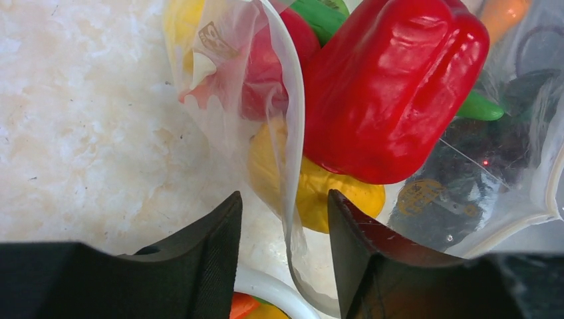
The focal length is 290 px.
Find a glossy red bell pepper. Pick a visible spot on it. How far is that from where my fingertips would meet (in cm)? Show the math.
Where the fingertips would meet: pixel (286, 197), depth: about 14.9 cm
Glossy red bell pepper: pixel (390, 74), depth: about 10.5 cm
Ahead = object depth - fingertip depth = 10.5 - 14.9 = -4.4 cm
Right of the fingertips: about 3.8 cm
Down from the fingertips: about -5.0 cm
Distance = sqrt(ahead^2 + right^2 + down^2) = sqrt((-4.4)^2 + 3.8^2 + (-5.0)^2) = 7.7 cm
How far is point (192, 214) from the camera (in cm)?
30.4
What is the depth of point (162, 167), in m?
0.301
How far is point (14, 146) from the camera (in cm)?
27.2
